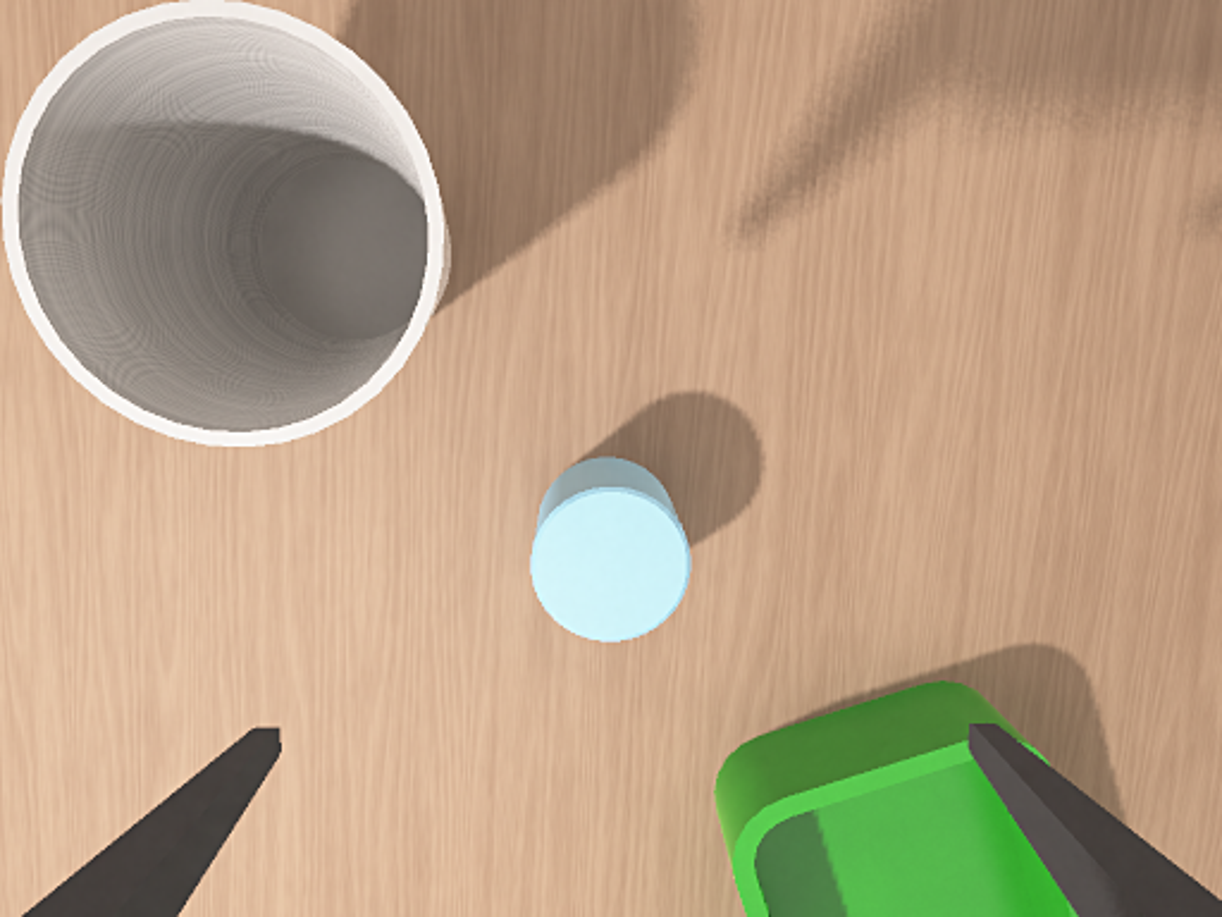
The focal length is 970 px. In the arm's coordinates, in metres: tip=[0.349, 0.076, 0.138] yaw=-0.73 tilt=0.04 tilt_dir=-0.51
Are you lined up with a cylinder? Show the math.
Cylinder: pixel (609, 550)
Where the gripper would land: (604, 537)
Gap right in the image ≈ 0.002 m
Gap up in the image ≈ -0.004 m
Image right, in the arm's axes = (cos(yaw), sin(yaw)) = (cos(-0.73), sin(-0.73)) = (0.745, -0.667)
Image up, in the arm's axes = (-sin(yaw), cos(yaw)) = (0.667, 0.745)
Move = gap right · image right + gap up · image up = 0.002 · (0.745, -0.667) + (-0.004) · (0.667, 0.745) = (-0.001, -0.004) m
Goal = tip + move = (0.349, 0.076) + (-0.001, -0.004) = (0.348, 0.072) m
Length of the move = √((-0.001)² + (-0.004)²) = 0.004 m
Lined up (within 0.02 m)? 0.004 < 0.02, so yes
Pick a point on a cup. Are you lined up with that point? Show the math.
Cup: pixel (223, 223)
Where the gripper would land: (604, 537)
Gap right in the image ≈ -0.104 m
Gap up in the image ≈ 0.086 m
Image right, in the arm's axes = (cos(yaw), sin(yaw)) = (cos(-0.73), sin(-0.73)) = (0.745, -0.667)
Image up, in the arm's axes = (-sin(yaw), cos(yaw)) = (0.667, 0.745)
Move = gap right · image right + gap up · image up = -0.104 · (0.745, -0.667) + 0.086 · (0.667, 0.745) = (-0.020, 0.133) m
Goal = tip + move = (0.349, 0.076) + (-0.020, 0.133) = (0.329, 0.209) m
Length of the move = √((-0.020)² + 0.133²) = 0.134 m
Lined up (within 0.02 m)? 0.134 ≥ 0.02, so no
